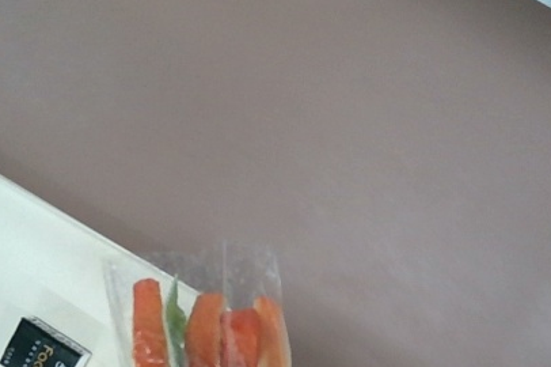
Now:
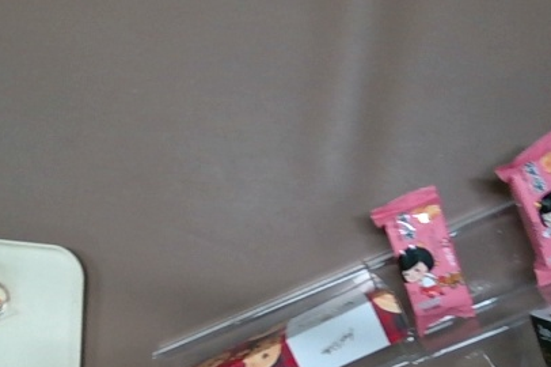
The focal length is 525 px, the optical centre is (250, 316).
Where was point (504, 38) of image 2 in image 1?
out of view
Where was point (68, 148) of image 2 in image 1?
[292, 222]
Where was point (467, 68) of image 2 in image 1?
out of view
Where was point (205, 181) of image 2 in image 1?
[419, 319]
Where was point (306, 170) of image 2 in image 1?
[528, 356]
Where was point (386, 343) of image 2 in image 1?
out of view
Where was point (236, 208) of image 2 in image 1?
[438, 361]
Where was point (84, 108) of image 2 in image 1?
[329, 190]
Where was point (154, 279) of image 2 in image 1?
out of view
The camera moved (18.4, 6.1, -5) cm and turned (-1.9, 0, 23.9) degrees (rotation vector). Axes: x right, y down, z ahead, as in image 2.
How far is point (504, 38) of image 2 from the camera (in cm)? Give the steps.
Match in image 1: out of view, so can't triangulate
Depth by eye ≈ 47.6 cm
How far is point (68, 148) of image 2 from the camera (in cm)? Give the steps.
Match in image 1: (292, 222)
Lens distortion: small
With the camera's turn undone = (292, 222) rotated by (1.9, 0, -23.9) degrees = (247, 195)
Parallax in x = 247 - 68 = 179 px
Pixels from centre = 247 - 250 = -3 px
Depth = (focal length · move right - pixels from centre · move ahead) / parallax = (525 · 18.4 - (-3) · (-5)) / 179 = (9660 - 15) / 179 = 9645 / 179 = 53.9 cm
